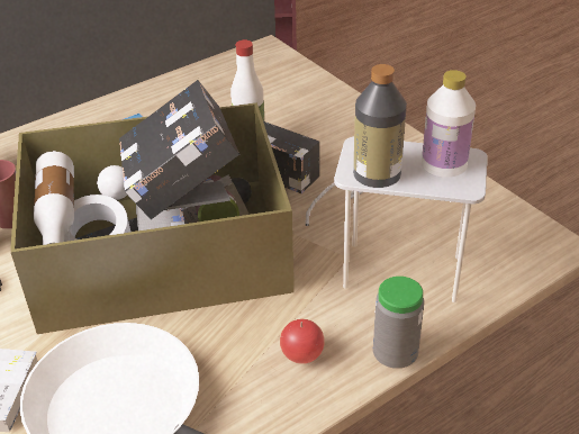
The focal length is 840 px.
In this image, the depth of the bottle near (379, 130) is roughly 1.14 m.
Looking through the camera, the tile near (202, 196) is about 1.30 m away.
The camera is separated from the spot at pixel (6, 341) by 1.28 m.
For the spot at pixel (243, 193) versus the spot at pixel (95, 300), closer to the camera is the spot at pixel (95, 300).
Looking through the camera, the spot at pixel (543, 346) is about 2.22 m away.
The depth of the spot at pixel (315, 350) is 1.20 m.
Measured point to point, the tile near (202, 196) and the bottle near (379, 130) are 0.32 m apart.
